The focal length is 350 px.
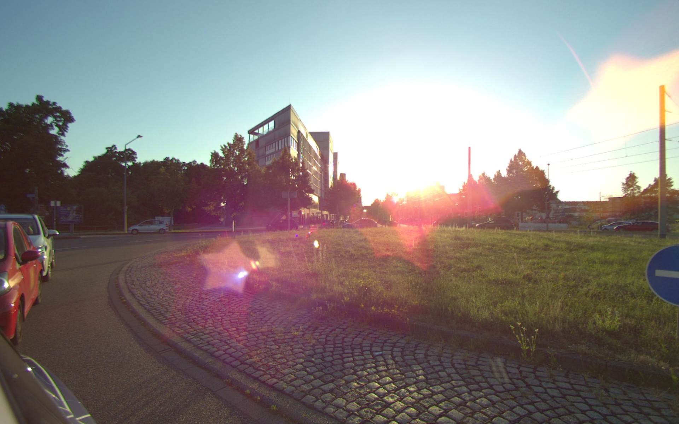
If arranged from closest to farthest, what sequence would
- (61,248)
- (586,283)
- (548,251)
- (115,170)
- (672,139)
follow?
(586,283)
(548,251)
(61,248)
(672,139)
(115,170)

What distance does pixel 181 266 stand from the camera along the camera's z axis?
9.82 metres

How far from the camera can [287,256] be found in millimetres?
11003

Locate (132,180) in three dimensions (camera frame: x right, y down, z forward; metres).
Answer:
(-42.83, -6.22, 74.68)

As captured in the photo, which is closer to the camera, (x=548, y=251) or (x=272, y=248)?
(x=548, y=251)

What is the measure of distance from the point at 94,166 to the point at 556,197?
8284 centimetres

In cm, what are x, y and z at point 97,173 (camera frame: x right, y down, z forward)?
(-4097, -632, 6101)

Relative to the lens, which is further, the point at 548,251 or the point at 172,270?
the point at 548,251

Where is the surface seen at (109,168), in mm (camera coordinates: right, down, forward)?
(-41458, -7585, 65142)

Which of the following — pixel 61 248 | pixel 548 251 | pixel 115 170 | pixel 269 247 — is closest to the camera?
pixel 548 251

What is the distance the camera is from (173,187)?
42.0m

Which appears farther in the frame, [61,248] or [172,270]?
[61,248]

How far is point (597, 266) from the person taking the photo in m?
7.91

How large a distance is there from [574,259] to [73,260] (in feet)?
51.8

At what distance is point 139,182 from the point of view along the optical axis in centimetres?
7455

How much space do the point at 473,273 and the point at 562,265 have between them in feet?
7.97

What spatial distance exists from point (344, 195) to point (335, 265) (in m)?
70.3

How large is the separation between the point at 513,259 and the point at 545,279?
10.2ft

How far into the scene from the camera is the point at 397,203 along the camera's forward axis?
260ft

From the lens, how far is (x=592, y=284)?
596cm

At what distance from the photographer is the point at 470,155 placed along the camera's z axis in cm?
3692

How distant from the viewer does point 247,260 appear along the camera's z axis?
9.91 m

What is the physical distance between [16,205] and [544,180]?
3132 inches
